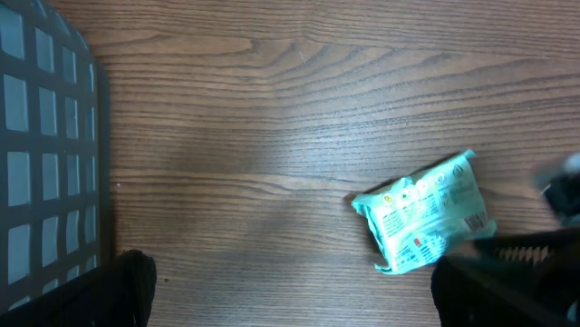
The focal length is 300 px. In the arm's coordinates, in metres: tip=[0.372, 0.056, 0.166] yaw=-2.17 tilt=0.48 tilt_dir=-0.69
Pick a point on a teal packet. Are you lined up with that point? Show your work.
Teal packet: at (426, 213)
Where the gripper would land: (280, 206)
Error right in the picture ≈ 0.125 m
Error up in the picture ≈ -0.004 m
Picture right, in the arm's axes = (cos(yaw), sin(yaw)) = (cos(-2.17), sin(-2.17)) = (-0.564, -0.826)
Picture up, in the arm's axes = (-sin(yaw), cos(yaw)) = (0.826, -0.564)
Move = error right × picture right + error up × picture up = 0.125 × (-0.564, -0.826) + (-0.004) × (0.826, -0.564) = (-0.074, -0.101) m
Target = tip + move = (0.372, 0.056) + (-0.074, -0.101) = (0.298, -0.045) m
Length of the move = √((-0.074)² + (-0.101)²) = 0.125 m
Lined up (within 0.02 m)? 0.125 ≥ 0.02, so no
